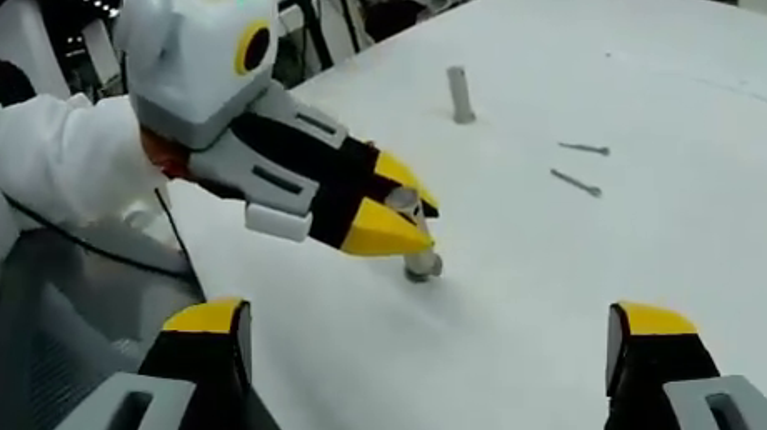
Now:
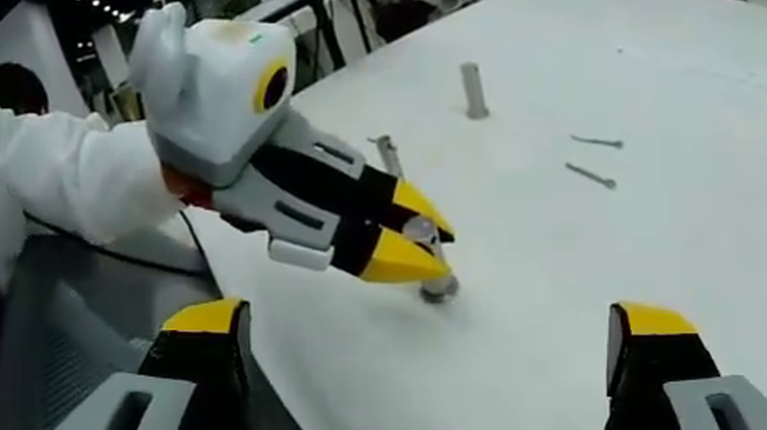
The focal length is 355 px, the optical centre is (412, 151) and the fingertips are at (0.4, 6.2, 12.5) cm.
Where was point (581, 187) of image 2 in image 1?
[567, 194]
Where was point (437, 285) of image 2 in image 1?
[421, 264]
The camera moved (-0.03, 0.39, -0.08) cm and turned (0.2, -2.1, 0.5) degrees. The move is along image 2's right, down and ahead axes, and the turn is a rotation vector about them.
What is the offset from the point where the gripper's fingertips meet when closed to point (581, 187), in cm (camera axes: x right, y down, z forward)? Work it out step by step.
In image 1: (567, 194)
Lens distortion: small
With the camera's turn undone = (567, 194) rotated by (-0.2, 2.1, -0.5) degrees = (583, 195)
Shift in y = 195 − 187 = 8 px, too small to triangulate
Depth by eye ≈ 26.9 cm
Right of the camera ≈ 14.0 cm
Down from the camera ≈ 3.0 cm
From the fingertips = (right, down, depth) − fingertips = (14.0, 3.0, 26.9) − (0.4, 6.2, 12.5) = (13.6, -3.2, 14.4) cm
Between the fingers? no
